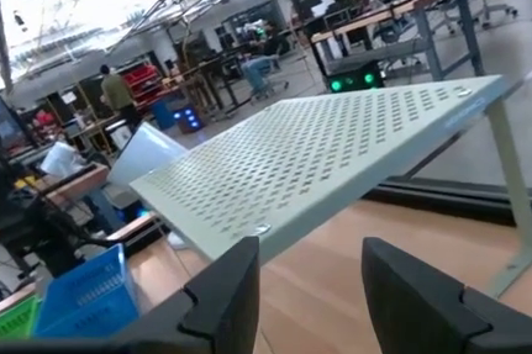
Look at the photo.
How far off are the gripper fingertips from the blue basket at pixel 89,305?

That's about 0.432 meters.

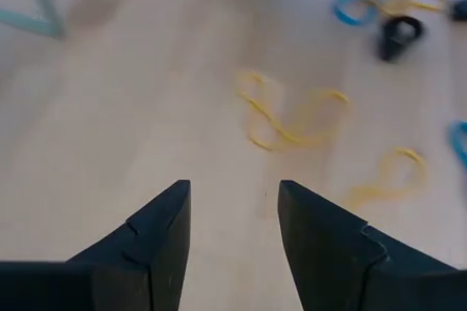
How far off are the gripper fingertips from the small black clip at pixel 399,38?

That's about 0.288 meters.

